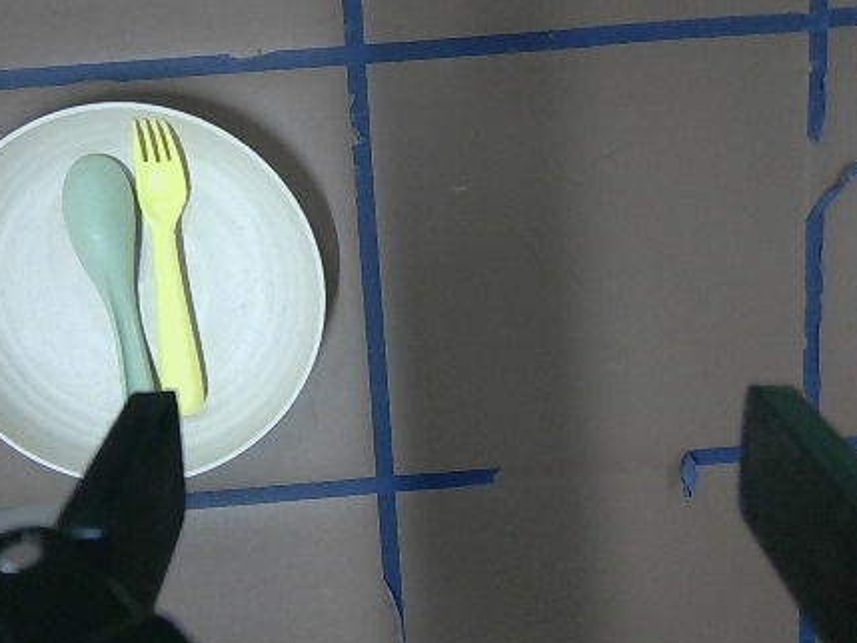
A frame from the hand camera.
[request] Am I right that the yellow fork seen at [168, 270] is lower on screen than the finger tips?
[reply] no
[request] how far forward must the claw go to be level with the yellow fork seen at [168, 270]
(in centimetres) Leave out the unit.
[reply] 32.3
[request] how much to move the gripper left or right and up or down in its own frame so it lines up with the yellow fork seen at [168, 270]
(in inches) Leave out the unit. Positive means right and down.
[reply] -5.4, 2.9
